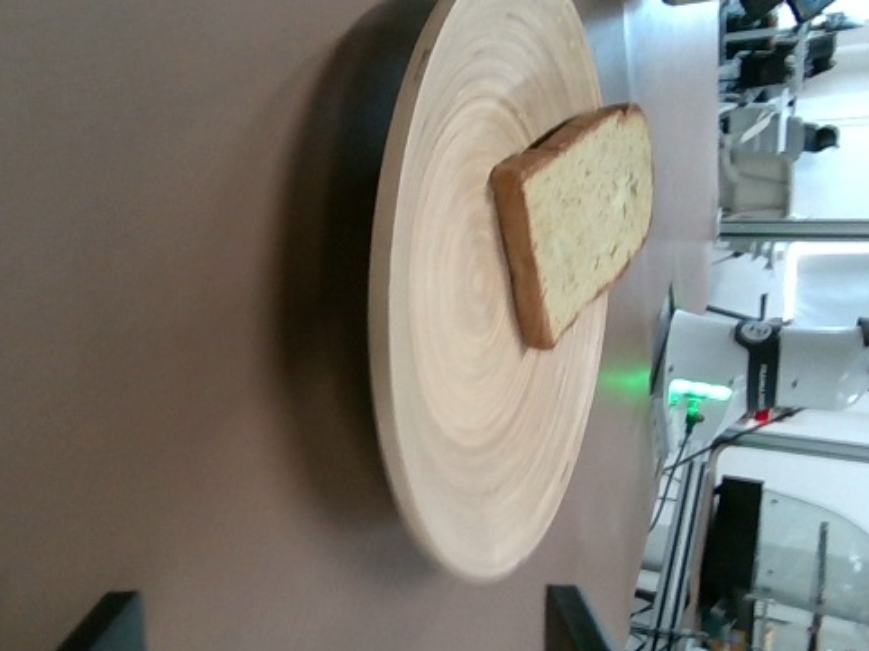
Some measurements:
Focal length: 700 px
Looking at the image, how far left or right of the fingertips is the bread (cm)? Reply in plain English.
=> Around 12.0cm right.
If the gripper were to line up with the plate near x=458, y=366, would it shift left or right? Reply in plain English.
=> right
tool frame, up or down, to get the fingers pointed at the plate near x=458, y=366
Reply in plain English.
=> The gripper should go up.
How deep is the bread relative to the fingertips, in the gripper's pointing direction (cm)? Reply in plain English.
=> Roughly 26.3cm ahead of the tips.
